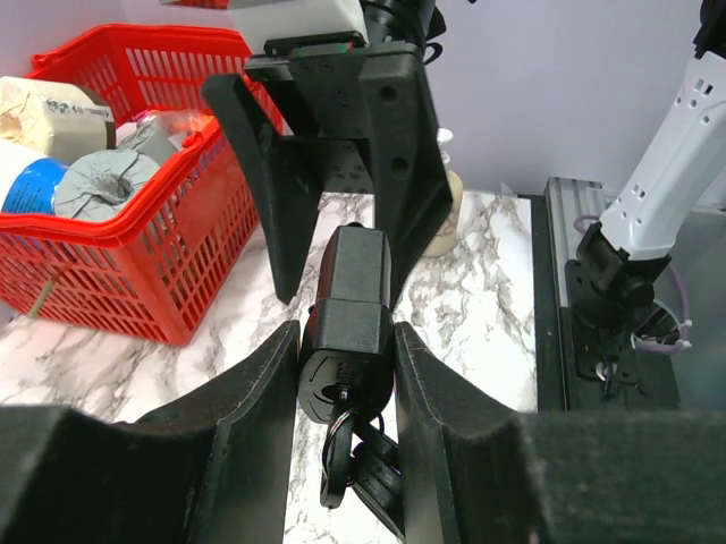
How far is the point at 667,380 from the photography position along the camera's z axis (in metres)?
0.531

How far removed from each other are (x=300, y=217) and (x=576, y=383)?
1.430 feet

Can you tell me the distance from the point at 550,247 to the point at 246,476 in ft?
2.265

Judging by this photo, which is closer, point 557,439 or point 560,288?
point 557,439

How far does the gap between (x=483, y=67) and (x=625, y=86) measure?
8.34 inches

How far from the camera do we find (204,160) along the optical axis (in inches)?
19.90

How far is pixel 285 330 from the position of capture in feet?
0.444

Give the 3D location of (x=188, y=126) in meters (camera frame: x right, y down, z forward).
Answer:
(-0.277, -0.236, 0.689)

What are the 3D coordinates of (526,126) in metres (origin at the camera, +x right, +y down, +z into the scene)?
(0.266, -0.250, 0.731)

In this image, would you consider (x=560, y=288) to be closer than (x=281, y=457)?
No

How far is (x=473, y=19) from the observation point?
63.3 centimetres

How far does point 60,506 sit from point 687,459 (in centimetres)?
5.1

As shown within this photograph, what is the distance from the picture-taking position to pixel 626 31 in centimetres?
60.6

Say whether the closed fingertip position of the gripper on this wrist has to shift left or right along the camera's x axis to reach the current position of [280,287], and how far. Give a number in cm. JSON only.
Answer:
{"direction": "left", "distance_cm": 4.1}

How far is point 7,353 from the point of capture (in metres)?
0.575

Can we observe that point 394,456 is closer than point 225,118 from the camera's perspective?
Yes

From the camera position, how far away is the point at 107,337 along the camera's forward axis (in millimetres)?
589

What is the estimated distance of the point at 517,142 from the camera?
756mm

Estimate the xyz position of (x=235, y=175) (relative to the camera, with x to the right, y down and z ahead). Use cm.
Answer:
(-17.7, -13.8, 59.9)

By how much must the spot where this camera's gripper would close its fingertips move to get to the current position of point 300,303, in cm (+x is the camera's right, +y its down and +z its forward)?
(-8.6, 1.7, 47.4)

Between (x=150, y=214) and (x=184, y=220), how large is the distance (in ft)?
0.272

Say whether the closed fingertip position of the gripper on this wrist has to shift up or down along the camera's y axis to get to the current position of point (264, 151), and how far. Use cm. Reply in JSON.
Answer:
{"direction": "up", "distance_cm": 8.2}

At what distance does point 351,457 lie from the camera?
11.9 cm

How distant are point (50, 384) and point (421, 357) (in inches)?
23.70

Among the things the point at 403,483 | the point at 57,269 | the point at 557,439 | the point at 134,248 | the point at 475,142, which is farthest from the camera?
the point at 475,142

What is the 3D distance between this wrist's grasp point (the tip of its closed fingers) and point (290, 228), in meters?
0.114

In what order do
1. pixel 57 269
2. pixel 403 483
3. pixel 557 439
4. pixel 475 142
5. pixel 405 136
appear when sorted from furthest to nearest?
pixel 475 142, pixel 57 269, pixel 405 136, pixel 403 483, pixel 557 439
